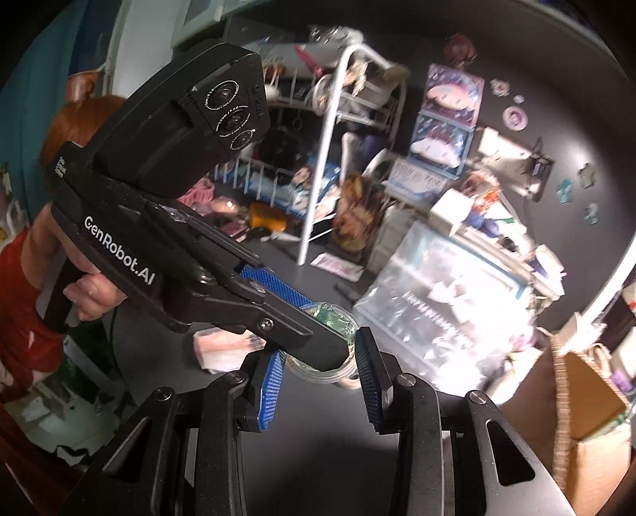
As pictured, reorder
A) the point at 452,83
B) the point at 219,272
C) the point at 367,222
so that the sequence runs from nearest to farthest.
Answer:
1. the point at 219,272
2. the point at 452,83
3. the point at 367,222

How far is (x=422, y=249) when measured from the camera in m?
0.317

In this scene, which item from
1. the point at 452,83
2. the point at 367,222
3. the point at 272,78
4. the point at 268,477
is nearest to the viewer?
the point at 268,477

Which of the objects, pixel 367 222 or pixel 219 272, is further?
pixel 367 222

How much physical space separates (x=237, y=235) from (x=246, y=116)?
340 millimetres

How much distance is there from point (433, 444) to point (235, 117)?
158mm

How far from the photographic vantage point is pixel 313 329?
9.3 cm

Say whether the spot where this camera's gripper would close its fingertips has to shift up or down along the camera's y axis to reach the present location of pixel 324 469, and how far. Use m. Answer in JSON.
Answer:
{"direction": "down", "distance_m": 0.148}

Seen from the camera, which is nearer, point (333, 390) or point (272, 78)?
point (333, 390)

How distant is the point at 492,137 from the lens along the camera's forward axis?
1.074 ft

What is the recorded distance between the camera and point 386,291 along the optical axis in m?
0.329

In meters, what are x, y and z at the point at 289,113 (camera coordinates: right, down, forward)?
(-0.061, -0.342, 0.453)

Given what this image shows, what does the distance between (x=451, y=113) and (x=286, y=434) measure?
0.458 meters

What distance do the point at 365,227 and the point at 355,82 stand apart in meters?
0.246

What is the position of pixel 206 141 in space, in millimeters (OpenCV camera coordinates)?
(-57, -67, 104)

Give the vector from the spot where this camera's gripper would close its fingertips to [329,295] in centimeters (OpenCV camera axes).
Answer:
(1.7, 0.0, 24.0)

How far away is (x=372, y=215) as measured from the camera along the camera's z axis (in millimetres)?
401

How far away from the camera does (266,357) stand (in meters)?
0.094

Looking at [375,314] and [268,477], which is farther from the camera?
[375,314]

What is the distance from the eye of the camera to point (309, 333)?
0.090 metres

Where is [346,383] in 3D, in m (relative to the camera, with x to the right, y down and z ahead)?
(0.031, 0.122, 0.245)

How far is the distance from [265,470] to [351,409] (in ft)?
0.366

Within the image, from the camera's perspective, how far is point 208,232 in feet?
0.422

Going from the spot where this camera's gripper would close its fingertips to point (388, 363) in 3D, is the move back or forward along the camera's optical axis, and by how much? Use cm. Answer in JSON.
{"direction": "back", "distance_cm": 3.8}

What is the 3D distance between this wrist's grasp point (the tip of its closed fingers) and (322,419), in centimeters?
14.3

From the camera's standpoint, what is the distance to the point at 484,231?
11.53 inches

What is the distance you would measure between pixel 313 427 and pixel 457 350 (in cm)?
21.3
